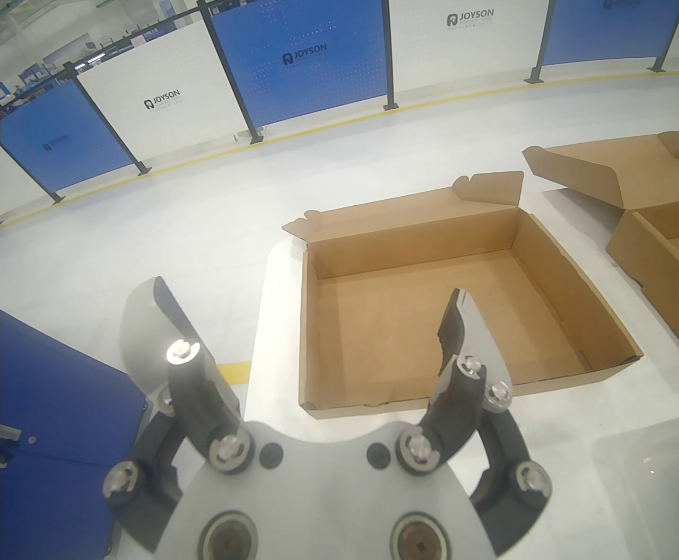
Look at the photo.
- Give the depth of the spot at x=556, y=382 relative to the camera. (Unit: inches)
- About 8.8 in
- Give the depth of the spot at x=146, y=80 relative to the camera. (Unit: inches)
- About 92.2 in
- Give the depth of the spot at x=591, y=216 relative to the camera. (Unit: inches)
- About 15.5 in
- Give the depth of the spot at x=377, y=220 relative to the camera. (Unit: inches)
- About 17.8 in
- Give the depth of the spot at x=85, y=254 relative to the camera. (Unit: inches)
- About 81.8 in
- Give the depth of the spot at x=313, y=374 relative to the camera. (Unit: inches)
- About 11.0 in
